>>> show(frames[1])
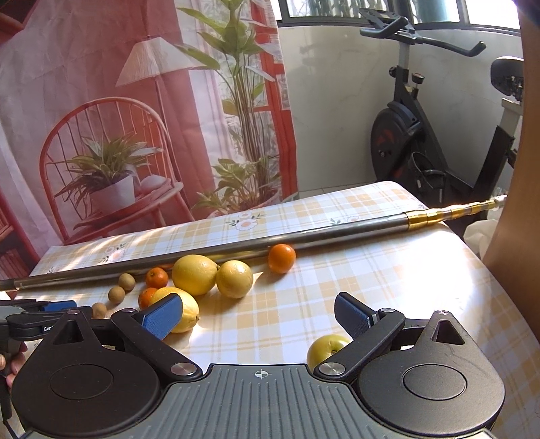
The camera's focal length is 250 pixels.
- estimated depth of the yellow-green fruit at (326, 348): 19.2 centimeters
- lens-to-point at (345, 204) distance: 44.5 centimeters
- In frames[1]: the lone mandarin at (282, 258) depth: 32.0 centimeters
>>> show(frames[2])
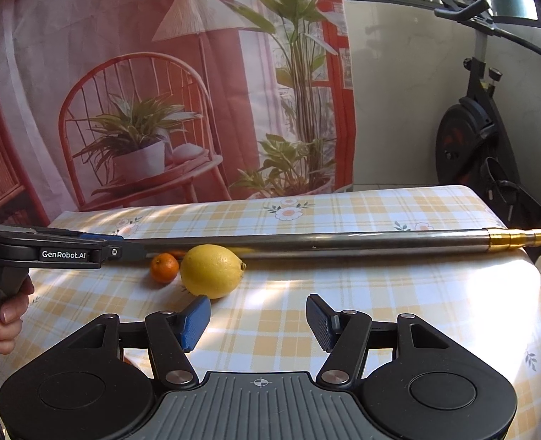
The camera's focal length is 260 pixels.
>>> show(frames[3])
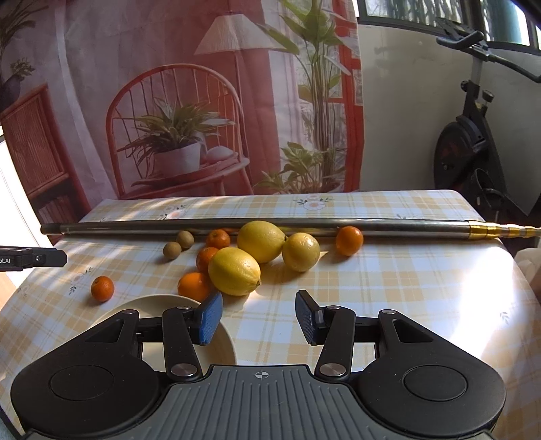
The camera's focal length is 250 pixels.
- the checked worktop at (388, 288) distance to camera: 26.4 centimeters
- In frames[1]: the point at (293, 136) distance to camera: 94.8 centimeters
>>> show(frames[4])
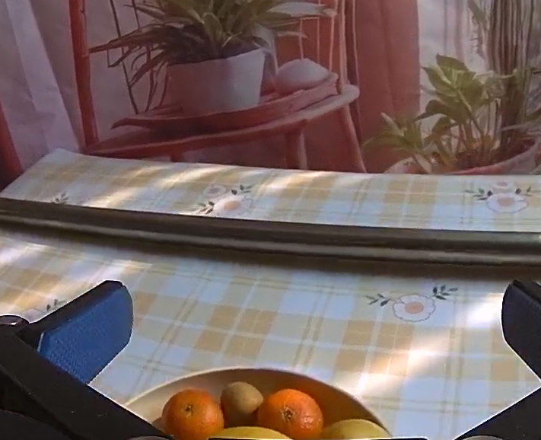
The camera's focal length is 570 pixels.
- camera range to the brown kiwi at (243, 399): 33.1 centimeters
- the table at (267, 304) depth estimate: 44.1 centimeters
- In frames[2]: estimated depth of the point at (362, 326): 8.1 centimeters
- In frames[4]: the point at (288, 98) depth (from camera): 82.9 centimeters
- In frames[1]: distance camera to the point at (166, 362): 6.0 centimeters
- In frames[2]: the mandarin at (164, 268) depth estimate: 27.5 centimeters
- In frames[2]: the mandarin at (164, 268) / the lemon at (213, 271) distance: 7.8 centimeters
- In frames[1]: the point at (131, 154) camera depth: 62.4 centimeters
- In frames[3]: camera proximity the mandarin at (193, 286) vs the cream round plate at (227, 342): the cream round plate
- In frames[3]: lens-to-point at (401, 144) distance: 115.1 centimeters
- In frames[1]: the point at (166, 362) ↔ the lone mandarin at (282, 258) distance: 26.6 centimeters
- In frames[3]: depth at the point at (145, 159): 65.2 centimeters
